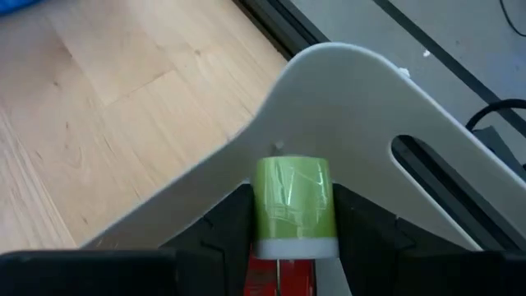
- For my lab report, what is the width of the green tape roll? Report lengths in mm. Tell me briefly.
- Looks like 27 mm.
